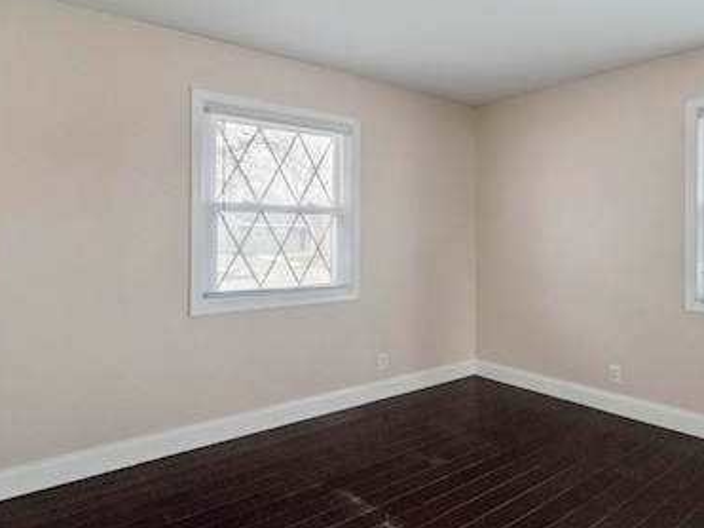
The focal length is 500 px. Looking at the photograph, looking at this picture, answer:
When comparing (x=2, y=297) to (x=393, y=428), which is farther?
(x=393, y=428)

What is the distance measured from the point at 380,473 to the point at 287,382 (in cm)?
111

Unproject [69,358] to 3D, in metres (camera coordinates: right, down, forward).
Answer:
(-1.47, 0.49, 3.03)

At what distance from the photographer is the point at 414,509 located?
2.44 metres

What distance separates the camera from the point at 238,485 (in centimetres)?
285

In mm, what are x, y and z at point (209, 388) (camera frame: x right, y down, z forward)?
(-860, 782, 3438)

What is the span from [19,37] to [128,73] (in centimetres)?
49

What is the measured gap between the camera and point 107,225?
10.1 feet

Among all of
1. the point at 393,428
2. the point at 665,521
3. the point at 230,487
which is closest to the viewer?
the point at 665,521

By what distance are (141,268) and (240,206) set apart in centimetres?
72

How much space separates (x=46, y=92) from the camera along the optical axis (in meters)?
2.89

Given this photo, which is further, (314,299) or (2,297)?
(314,299)

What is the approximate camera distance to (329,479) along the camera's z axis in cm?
282

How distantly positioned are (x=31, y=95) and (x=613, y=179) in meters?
3.65

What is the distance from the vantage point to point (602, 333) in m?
3.58

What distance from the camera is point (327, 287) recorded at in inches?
153

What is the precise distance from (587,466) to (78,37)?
371 centimetres

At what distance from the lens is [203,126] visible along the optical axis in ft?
11.0

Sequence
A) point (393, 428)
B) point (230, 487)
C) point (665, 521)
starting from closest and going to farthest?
point (665, 521), point (230, 487), point (393, 428)

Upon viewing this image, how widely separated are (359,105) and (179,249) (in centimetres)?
173

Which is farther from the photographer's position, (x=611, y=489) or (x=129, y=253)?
(x=129, y=253)

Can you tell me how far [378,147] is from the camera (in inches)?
159

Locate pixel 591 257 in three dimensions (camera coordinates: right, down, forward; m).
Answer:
(1.89, -0.05, 3.64)
